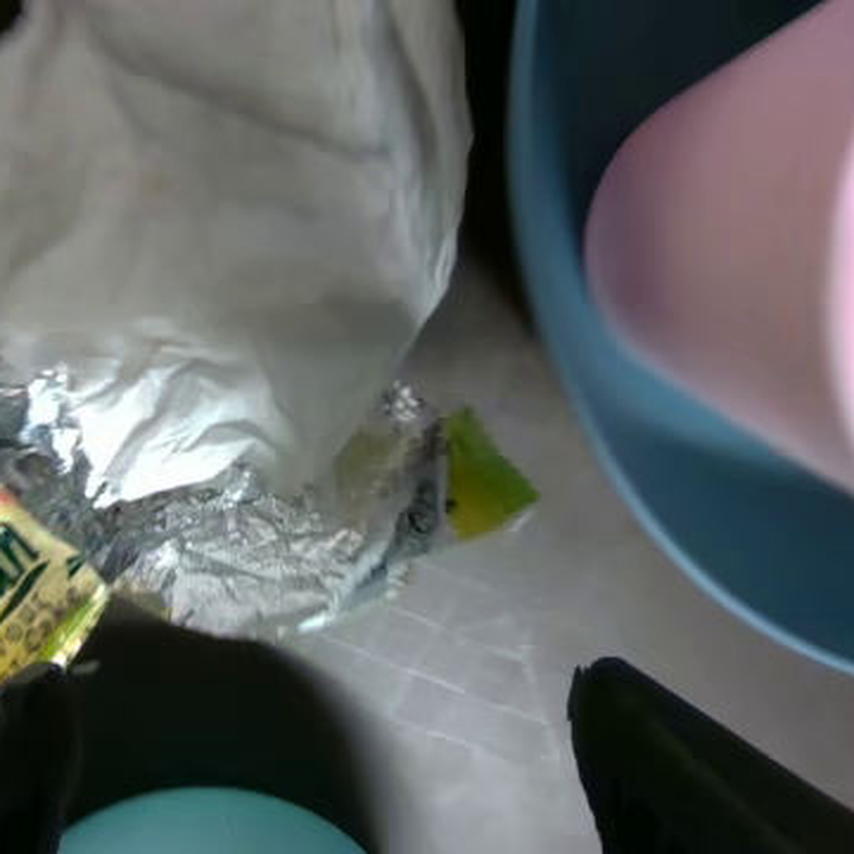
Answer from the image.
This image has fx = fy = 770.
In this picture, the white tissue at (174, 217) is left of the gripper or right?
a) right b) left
b)

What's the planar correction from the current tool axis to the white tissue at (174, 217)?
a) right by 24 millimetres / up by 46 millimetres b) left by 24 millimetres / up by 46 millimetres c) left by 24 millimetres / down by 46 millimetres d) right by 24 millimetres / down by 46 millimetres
b)

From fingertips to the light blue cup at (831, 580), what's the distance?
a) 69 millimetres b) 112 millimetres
b)

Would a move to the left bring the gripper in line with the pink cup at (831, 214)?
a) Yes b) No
b)

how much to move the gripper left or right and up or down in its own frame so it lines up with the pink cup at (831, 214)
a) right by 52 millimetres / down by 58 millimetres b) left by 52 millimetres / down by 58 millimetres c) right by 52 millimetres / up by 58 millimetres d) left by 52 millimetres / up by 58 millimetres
c)

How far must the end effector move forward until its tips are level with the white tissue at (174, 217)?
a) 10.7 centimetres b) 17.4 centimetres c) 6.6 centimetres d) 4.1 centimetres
c)

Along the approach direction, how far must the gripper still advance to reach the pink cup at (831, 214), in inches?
0.3 inches

